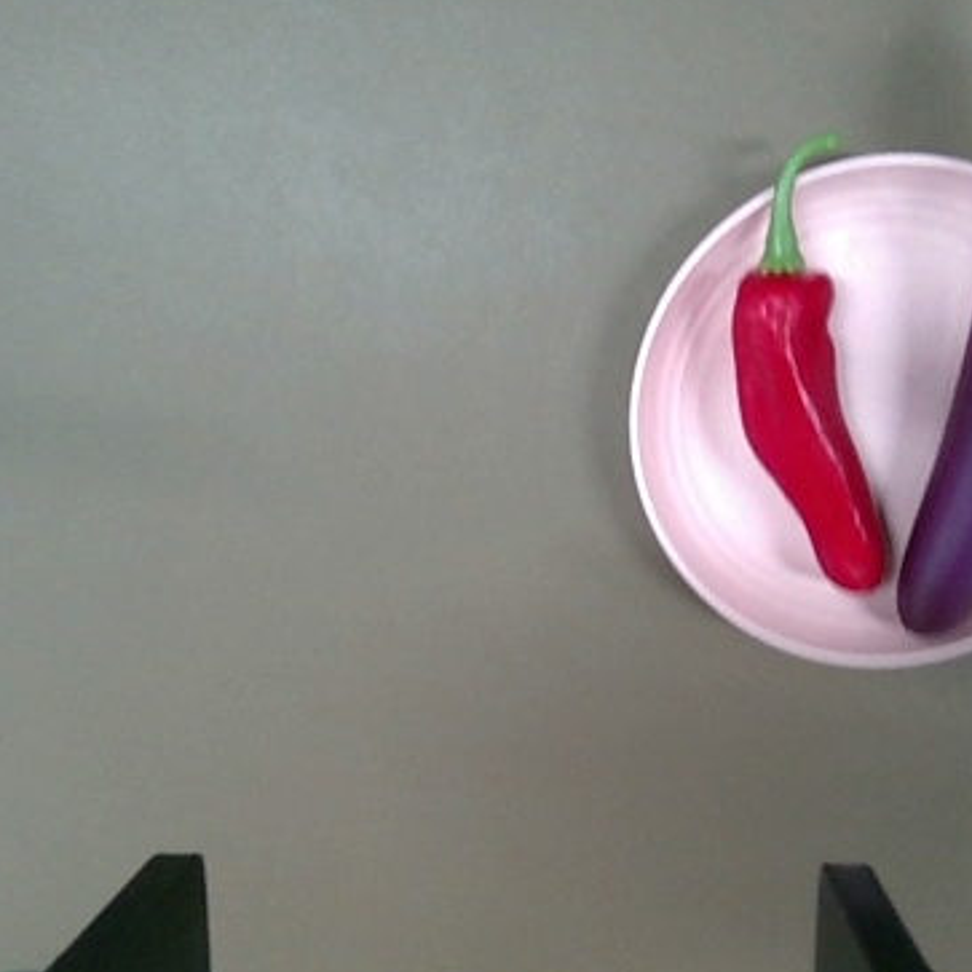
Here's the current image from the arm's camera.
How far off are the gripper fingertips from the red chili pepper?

I'd put it at 10.6 inches.

